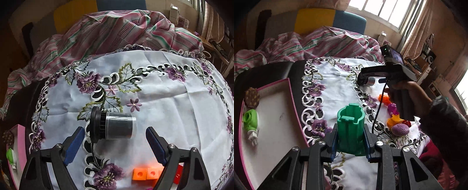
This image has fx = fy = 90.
What depth does the camera see the spot at [378, 43] at?

54.8 centimetres

What is the distance between the camera and the purple egg at [399, 129]?

23.1 centimetres

Taking depth into account, what's the distance between the purple egg at [399, 129] and the magenta toy at [392, 108]?

8.4 centimetres

How far off is the magenta toy at [392, 108] from whoever took this picture?

29.1 centimetres

Relative to the camera, is the pink-rimmed white tray at [275, 117] farther off than the green plastic cup-shaped toy at [351, 125]? (yes/no)

Yes

